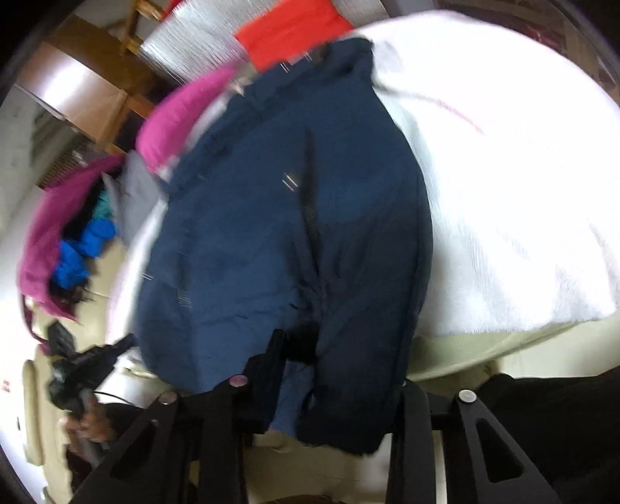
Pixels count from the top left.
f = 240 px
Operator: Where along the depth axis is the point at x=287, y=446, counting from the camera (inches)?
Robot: 19.2
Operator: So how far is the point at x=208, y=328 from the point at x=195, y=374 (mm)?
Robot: 64
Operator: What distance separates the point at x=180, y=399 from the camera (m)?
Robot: 0.066
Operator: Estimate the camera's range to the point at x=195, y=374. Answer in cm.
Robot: 19.6
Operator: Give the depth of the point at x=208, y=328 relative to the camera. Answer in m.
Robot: 0.177
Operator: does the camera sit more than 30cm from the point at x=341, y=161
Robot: no
